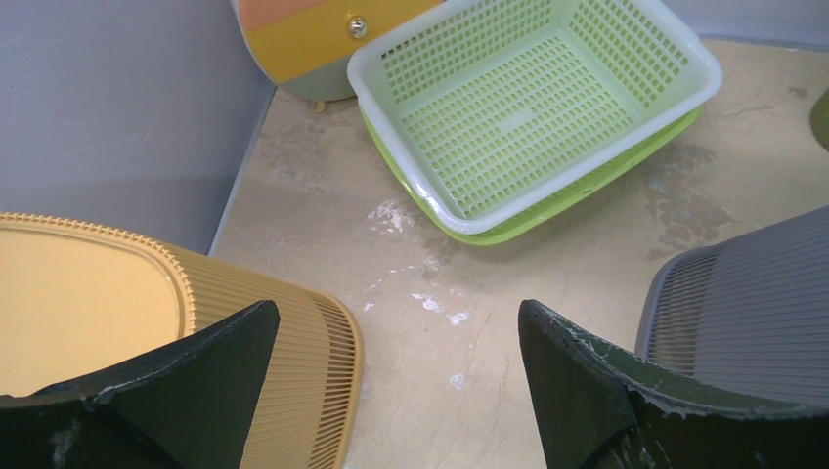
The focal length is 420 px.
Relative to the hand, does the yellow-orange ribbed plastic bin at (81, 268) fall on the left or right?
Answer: Left.
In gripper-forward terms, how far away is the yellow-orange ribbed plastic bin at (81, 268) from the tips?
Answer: Around 5.3 cm.
